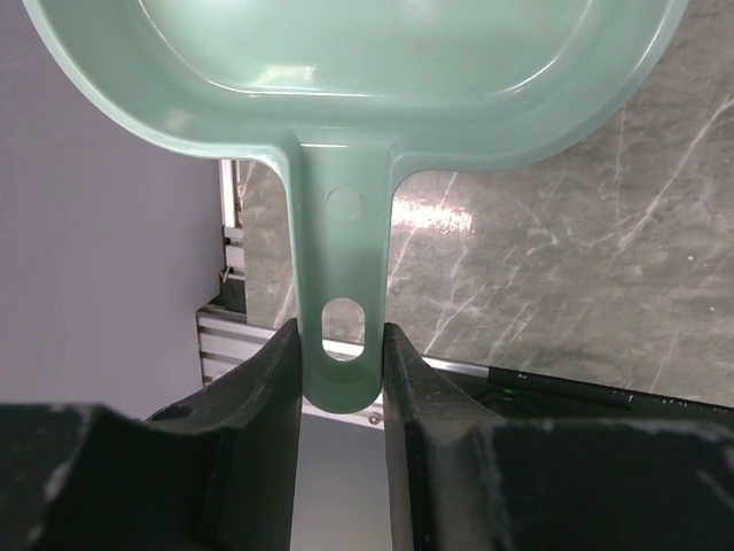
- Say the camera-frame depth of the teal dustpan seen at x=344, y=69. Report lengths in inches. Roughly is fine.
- The depth is 4 in.
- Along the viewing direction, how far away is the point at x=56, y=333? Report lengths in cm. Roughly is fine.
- Somewhere near 28 cm.
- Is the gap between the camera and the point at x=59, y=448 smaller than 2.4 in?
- yep
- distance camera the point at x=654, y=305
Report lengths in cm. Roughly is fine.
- Estimated at 34 cm.
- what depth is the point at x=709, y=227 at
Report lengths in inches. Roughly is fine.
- 12 in from the camera.
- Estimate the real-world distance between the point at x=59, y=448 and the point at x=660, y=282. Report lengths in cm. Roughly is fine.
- Somewhere around 39 cm.
